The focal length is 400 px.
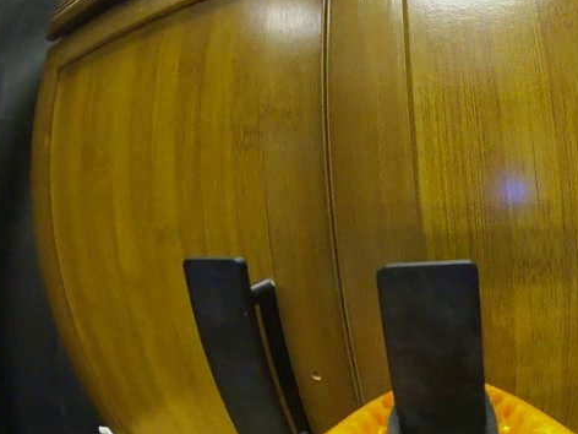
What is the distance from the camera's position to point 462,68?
0.132 meters

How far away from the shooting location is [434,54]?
0.136 meters

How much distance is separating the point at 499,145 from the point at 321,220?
7.8 centimetres

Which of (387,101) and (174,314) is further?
(174,314)

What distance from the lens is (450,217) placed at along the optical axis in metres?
0.141

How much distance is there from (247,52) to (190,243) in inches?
4.30

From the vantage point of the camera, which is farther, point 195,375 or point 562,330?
point 195,375

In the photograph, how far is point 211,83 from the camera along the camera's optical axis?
0.187 metres

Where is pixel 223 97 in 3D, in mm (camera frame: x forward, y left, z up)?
(183, 35, 64)

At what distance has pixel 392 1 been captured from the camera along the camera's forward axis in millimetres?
140

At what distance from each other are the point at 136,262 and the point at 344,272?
135mm

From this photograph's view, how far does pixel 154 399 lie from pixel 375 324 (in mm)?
192

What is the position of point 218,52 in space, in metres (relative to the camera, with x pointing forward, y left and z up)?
(0.185, 0.043, 0.092)

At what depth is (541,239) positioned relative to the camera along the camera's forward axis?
12.5 cm

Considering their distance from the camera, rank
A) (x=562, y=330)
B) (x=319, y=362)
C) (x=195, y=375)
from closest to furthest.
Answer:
1. (x=562, y=330)
2. (x=319, y=362)
3. (x=195, y=375)

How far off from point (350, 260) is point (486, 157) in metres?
0.071

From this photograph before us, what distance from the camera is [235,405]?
15.6 cm

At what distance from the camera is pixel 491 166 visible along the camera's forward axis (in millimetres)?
131

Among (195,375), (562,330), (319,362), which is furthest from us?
(195,375)

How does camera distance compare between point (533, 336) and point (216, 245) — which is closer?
point (533, 336)

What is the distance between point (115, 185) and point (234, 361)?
0.142 m

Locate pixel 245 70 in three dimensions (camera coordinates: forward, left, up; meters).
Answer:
(0.177, 0.026, 0.077)

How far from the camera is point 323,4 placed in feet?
0.508
